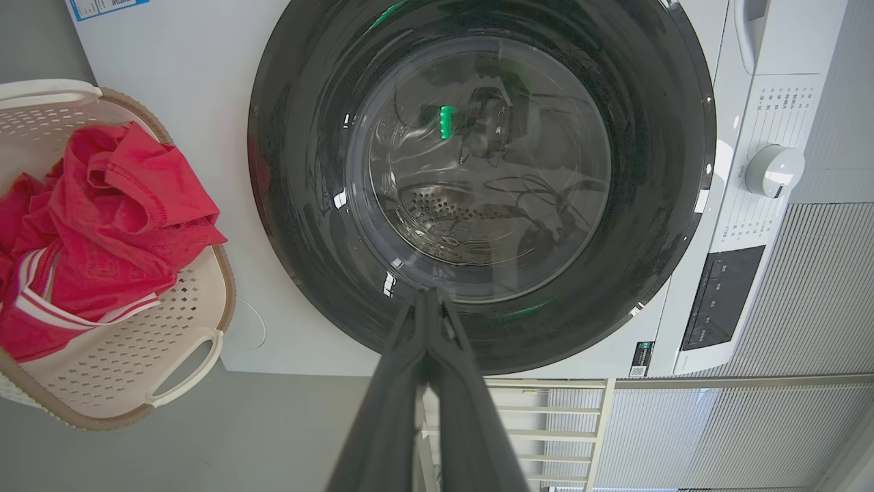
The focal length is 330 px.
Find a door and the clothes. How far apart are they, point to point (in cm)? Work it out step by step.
Door: at (308, 83), depth ≈ 29.9 cm
Clothes: at (109, 225), depth ≈ 25.7 cm
Gap across the image ≈ 19.7 cm
Depth gap = 29.9 − 25.7 = 4.2 cm
Distance = √(gap across the image² + depth gap²) = √(19.7² + 4.2²) = 20.1 cm
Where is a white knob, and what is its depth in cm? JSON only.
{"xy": [774, 169], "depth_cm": 31.4}
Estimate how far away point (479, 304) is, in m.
0.404
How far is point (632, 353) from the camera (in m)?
0.437
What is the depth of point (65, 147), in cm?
28.3
